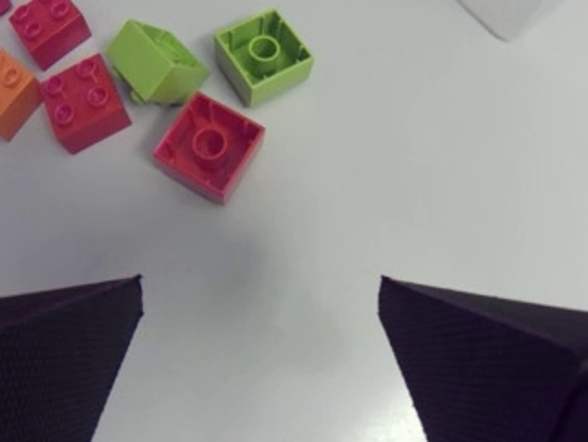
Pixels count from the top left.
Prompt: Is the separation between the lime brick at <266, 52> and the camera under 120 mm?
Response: no

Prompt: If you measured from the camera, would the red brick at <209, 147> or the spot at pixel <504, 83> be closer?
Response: the red brick at <209, 147>

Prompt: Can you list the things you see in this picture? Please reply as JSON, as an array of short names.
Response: ["red toy brick", "red toy brick", "upside-down red toy brick", "green sloped toy brick", "upside-down green toy brick", "orange toy brick", "pinkish-red object at the top left corner", "white object at the top right", "two dark gripper fingers"]

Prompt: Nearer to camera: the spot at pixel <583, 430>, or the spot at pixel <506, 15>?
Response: the spot at pixel <583, 430>

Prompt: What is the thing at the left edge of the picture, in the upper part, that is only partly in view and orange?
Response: It is a toy building brick with a round stud on top.

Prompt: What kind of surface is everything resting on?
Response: Everything is resting on a smooth, pale grey or white surface.

